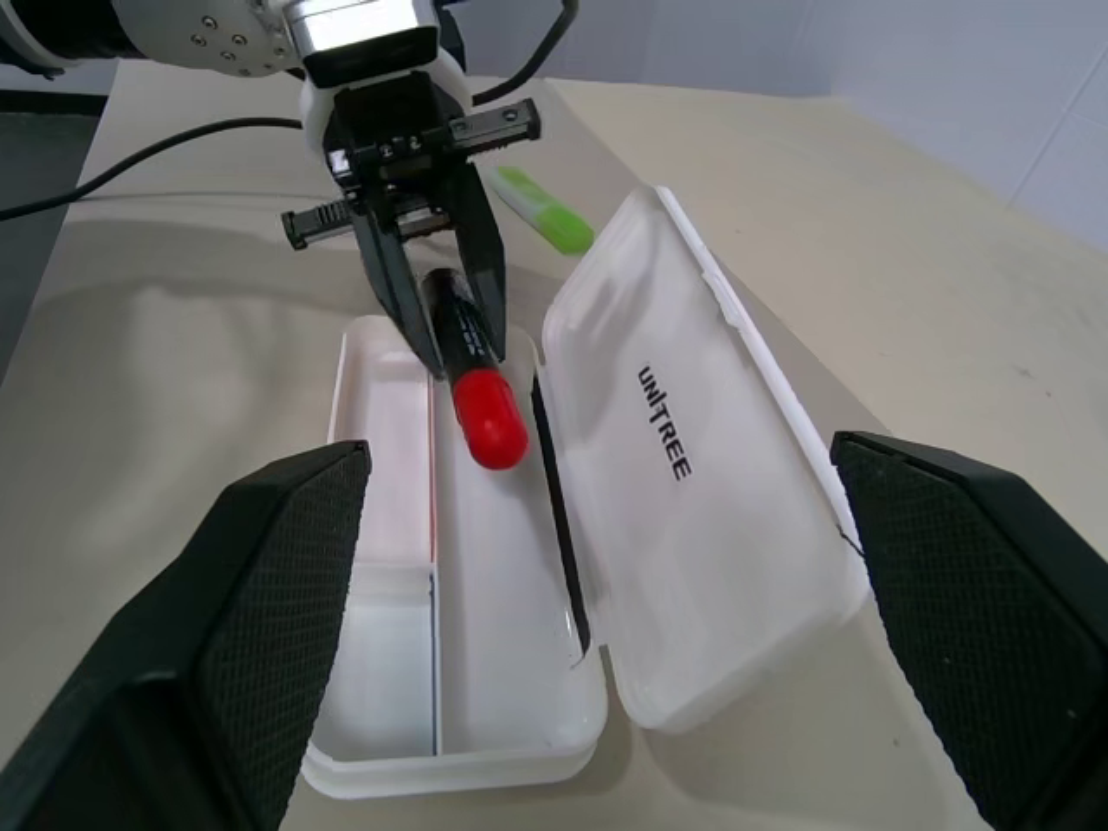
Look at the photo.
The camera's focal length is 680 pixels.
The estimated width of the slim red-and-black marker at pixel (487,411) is 1.7 centimetres.
